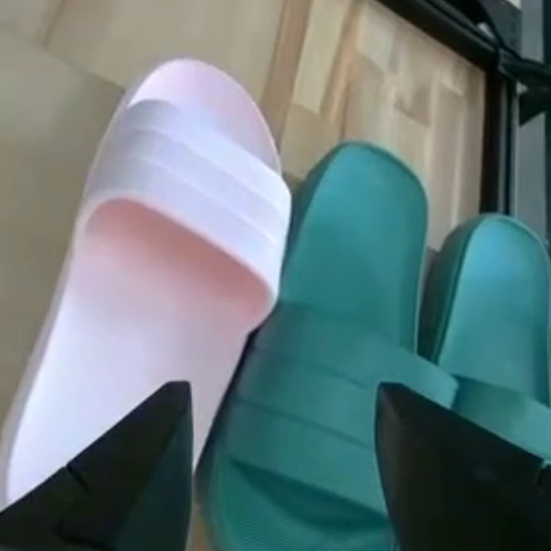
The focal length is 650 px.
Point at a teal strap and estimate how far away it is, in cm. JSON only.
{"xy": [492, 404], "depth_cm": 31.6}
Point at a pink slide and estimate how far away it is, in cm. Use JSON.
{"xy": [172, 268], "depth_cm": 29.8}
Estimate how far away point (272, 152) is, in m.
0.345
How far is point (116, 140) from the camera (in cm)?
29.5
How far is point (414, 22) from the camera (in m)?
0.561
